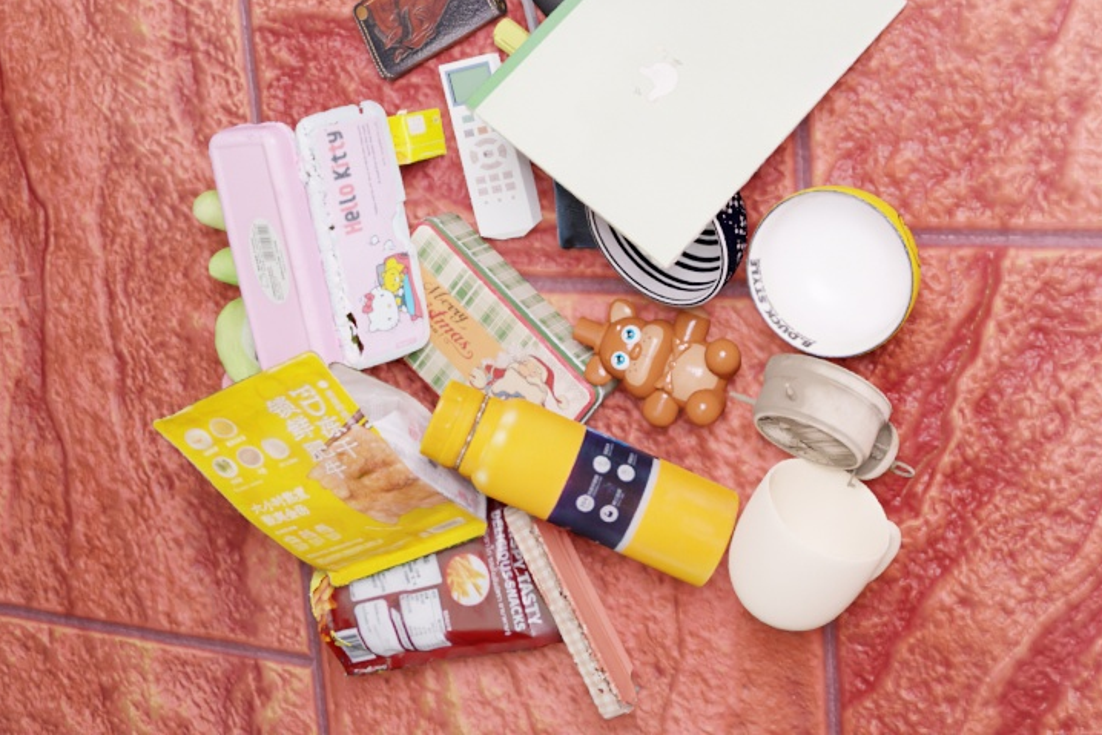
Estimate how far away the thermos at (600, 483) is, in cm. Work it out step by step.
Edges: (431, 417), (727, 546)
Actual size across the line of sight ~ 24.0 cm
Size in pixels = sqrt((727 - 431)**2 + (546 - 417)**2) = 323 px
Focal length ~ 1410 px
Distance from the camera = focal length * actual size / size in pixels = 1410 * 24.0 / 323 = 104.8 cm
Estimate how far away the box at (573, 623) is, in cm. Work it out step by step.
Edges: (519, 509), (621, 715)
Actual size across the line of sight ~ 18.1 cm
Size in pixels = sqrt((621 - 519)**2 + (715 - 509)**2) = 230 px
Distance from the camera = focal length * actual size / size in pixels = 1410 * 18.1 / 230 = 111.0 cm
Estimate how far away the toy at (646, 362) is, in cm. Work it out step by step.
Edges: (585, 365), (741, 365)
Actual size across the line of sight ~ 11.5 cm
Size in pixels = 741 - 585 = 156 px
Distance from the camera = focal length * actual size / size in pixels = 1410 * 11.5 / 156 = 103.9 cm
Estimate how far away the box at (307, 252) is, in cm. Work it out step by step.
Edges: (310, 114), (361, 369)
Actual size across the line of sight ~ 19.7 cm
Size in pixels = sqrt((361 - 310)**2 + (369 - 114)**2) = 260 px
Distance from the camera = focal length * actual size / size in pixels = 1410 * 19.7 / 260 = 106.8 cm
